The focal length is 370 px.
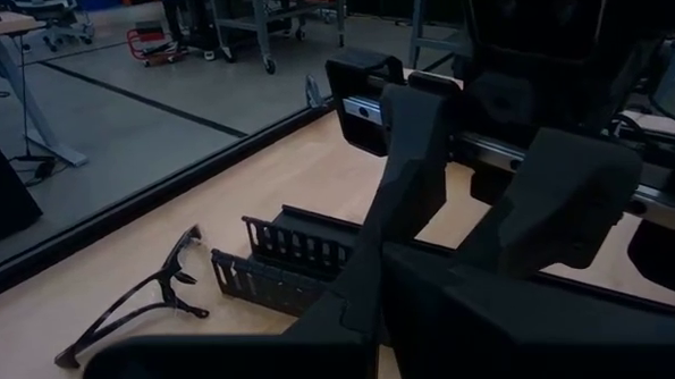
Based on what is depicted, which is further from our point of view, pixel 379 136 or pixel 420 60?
pixel 420 60

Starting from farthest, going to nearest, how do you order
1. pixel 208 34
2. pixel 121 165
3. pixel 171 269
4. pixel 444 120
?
pixel 208 34, pixel 121 165, pixel 171 269, pixel 444 120

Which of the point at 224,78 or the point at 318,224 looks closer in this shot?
the point at 318,224

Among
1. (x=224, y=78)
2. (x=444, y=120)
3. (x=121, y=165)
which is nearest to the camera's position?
(x=444, y=120)

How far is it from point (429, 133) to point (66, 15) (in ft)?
17.945

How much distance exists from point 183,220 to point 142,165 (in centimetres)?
195.3

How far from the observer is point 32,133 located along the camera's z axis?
2.377 meters

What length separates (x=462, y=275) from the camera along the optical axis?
0.066 m

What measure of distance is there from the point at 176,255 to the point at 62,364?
102mm

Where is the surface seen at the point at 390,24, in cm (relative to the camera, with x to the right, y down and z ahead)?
(66.3, -204.0, 455.0)

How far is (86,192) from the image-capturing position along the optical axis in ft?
6.221

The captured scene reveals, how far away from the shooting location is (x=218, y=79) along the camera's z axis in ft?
10.538

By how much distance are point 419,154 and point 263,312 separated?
208 mm

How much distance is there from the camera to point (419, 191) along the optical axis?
14.5 centimetres

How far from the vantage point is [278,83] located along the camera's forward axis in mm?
3087

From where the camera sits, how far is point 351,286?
0.240ft

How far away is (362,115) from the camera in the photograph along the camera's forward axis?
19.7cm

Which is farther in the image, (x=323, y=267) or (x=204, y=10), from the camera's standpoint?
(x=204, y=10)

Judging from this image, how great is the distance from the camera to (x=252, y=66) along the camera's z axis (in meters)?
3.477

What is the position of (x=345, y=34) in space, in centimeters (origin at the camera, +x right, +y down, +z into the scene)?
(9.4, -176.2, 421.0)

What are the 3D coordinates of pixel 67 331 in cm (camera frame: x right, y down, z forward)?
(-20.9, 11.1, 28.7)

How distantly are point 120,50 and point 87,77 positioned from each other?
2.891ft

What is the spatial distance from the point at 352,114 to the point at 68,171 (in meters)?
2.396
